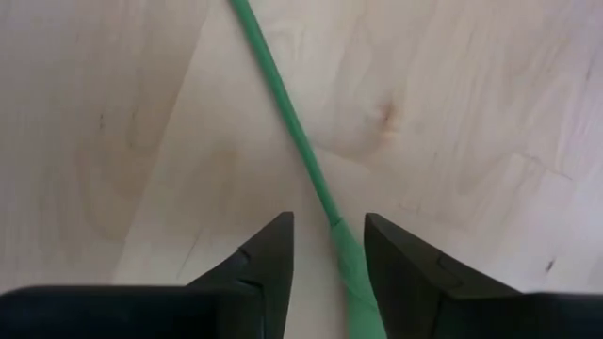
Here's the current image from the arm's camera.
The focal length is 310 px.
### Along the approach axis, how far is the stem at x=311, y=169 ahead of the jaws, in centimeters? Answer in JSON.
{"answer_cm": 1.4}

